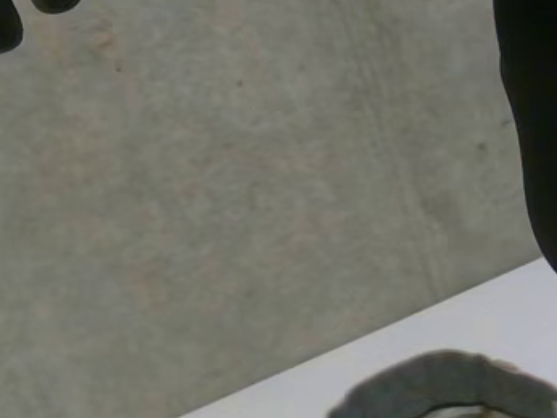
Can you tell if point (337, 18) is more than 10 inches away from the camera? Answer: yep
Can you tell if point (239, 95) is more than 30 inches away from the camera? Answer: nope
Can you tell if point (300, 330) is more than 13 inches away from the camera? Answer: yep
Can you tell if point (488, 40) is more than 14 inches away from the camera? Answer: yep
